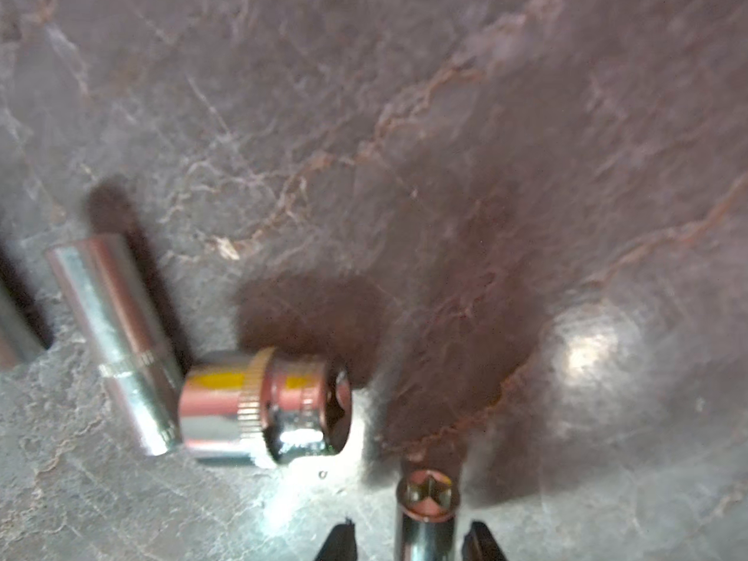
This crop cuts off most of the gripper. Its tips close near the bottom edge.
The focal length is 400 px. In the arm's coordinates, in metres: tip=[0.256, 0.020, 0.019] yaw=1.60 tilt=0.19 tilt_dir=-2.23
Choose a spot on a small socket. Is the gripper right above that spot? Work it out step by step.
Small socket: pixel (426, 535)
Where the gripper would land: (406, 550)
Offset right in the picture ≈ 0.005 m
Offset up in the picture ≈ 0.006 m
Picture right, in the arm's axes = (cos(yaw), sin(yaw)) = (cos(1.60), sin(1.60)) = (-0.029, 1.000)
Picture up, in the arm's axes = (-sin(yaw), cos(yaw)) = (-1.000, -0.029)
Move = offset right × picture right + offset up × picture up = 0.005 × (-0.029, 1.000) + 0.006 × (-1.000, -0.029) = (-0.006, 0.005) m
New position = tip + move = (0.256, 0.020) + (-0.006, 0.005) = (0.250, 0.025) m
Distance to move = √((-0.006)² + 0.005²) = 0.008 m
Lined up (within 0.02 m)? 0.008 < 0.02, so yes
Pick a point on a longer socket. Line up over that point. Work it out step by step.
Longer socket: pixel (114, 336)
Where the gripper would land: (406, 550)
Offset right in the picture ≈ -0.065 m
Offset up in the picture ≈ 0.048 m
Picture right, in the arm's axes = (cos(yaw), sin(yaw)) = (cos(1.60), sin(1.60)) = (-0.029, 1.000)
Picture up, in the arm's axes = (-sin(yaw), cos(yaw)) = (-1.000, -0.029)
Move = offset right × picture right + offset up × picture up = -0.065 × (-0.029, 1.000) + 0.048 × (-1.000, -0.029) = (-0.046, -0.066) m
New position = tip + move = (0.256, 0.020) + (-0.046, -0.066) = (0.210, -0.046) m
Distance to move = √((-0.046)² + (-0.066)²) = 0.080 m
Lined up to begin with (within 0.02 m)? 0.080 ≥ 0.02, so no
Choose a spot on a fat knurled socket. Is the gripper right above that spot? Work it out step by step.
Fat knurled socket: pixel (267, 407)
Where the gripper would land: (406, 550)
Offset right in the picture ≈ -0.026 m
Offset up in the picture ≈ 0.040 m
Picture right, in the arm's axes = (cos(yaw), sin(yaw)) = (cos(1.60), sin(1.60)) = (-0.029, 1.000)
Picture up, in the arm's axes = (-sin(yaw), cos(yaw)) = (-1.000, -0.029)
Move = offset right × picture right + offset up × picture up = -0.026 × (-0.029, 1.000) + 0.040 × (-1.000, -0.029) = (-0.039, -0.027) m
New position = tip + move = (0.256, 0.020) + (-0.039, -0.027) = (0.217, -0.007) m
Distance to move = √((-0.039)² + (-0.027)²) = 0.047 m
Lined up (within 0.02 m)? 0.047 ≥ 0.02, so no
